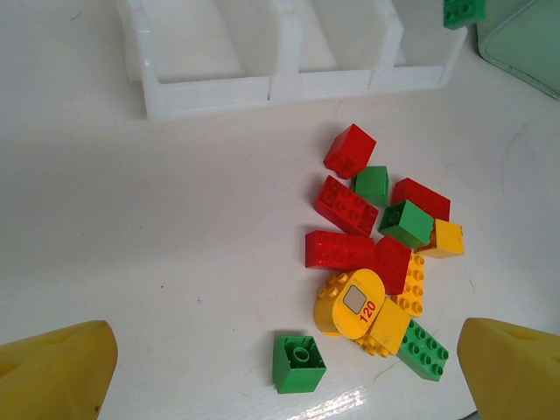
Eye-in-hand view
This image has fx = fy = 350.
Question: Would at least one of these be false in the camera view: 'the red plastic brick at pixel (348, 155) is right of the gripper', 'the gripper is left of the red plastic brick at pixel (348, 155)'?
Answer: No

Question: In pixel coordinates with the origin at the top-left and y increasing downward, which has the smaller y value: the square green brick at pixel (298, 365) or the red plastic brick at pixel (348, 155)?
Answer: The red plastic brick

